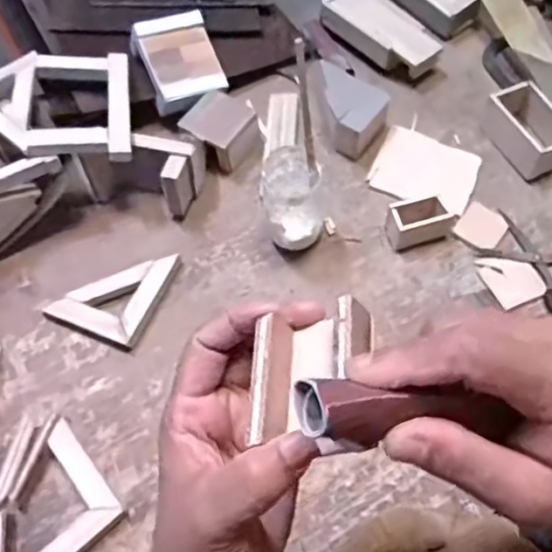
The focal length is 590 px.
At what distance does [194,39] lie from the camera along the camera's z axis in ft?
2.302

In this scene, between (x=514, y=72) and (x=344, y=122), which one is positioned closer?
(x=344, y=122)

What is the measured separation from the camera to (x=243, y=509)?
0.230 metres

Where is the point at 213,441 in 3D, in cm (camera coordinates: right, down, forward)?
(-2.7, 7.5, 27.6)

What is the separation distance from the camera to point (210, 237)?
662 mm

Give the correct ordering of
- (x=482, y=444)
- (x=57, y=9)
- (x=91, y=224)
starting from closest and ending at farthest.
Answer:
(x=482, y=444) < (x=91, y=224) < (x=57, y=9)

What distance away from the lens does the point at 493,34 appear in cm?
79.1

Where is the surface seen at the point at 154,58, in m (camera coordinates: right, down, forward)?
(-0.137, -0.250, 0.684)

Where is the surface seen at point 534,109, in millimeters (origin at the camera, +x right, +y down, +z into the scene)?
(319, -205, 689)

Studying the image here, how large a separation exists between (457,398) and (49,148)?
1.691ft

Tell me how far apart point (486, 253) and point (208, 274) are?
0.302 m

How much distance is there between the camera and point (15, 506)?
533mm

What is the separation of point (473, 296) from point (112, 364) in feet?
1.219

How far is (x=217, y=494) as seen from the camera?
0.785ft

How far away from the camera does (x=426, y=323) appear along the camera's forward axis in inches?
23.30

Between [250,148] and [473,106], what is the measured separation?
28.9 centimetres

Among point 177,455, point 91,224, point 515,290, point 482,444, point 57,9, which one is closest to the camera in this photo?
point 482,444

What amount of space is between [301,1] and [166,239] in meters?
0.414

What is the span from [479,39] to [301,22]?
250 millimetres

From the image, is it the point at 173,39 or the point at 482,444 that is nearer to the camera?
the point at 482,444

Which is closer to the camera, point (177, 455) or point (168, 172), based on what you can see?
point (177, 455)

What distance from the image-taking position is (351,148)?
67.6 cm

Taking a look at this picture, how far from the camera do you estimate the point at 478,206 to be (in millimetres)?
656
